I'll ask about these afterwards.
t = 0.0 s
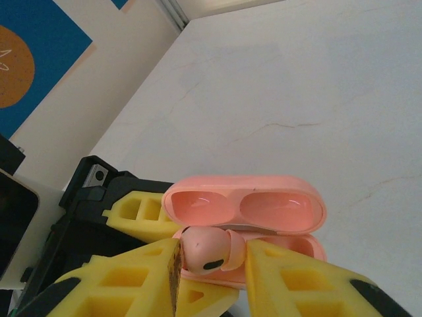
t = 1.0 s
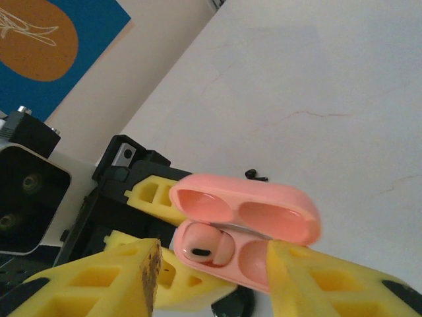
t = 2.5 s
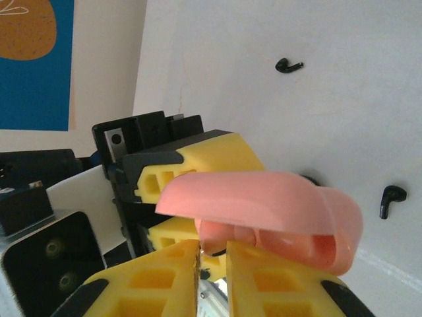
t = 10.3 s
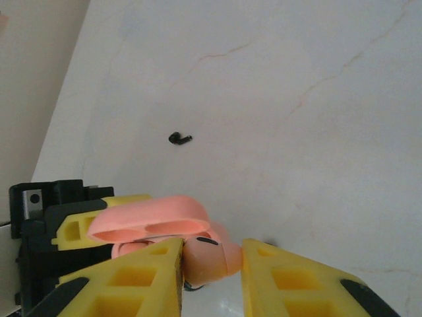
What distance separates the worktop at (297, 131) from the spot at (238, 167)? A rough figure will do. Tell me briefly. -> They're about 70 millimetres apart.
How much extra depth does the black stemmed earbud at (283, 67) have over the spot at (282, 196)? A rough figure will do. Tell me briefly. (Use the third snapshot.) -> Depth difference is 239 millimetres.
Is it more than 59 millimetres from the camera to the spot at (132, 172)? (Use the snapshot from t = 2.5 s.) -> yes
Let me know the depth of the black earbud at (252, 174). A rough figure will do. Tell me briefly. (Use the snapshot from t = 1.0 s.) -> It's 348 millimetres away.
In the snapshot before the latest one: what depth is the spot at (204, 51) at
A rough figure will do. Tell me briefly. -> About 416 millimetres from the camera.
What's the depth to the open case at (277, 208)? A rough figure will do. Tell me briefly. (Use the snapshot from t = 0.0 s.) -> Estimated at 92 millimetres.
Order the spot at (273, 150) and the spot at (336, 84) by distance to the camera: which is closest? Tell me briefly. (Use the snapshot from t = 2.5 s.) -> Pretty sure it's the spot at (336, 84).
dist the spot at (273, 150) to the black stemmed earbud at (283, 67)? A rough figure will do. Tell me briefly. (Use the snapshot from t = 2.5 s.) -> Straight line: 99 millimetres.
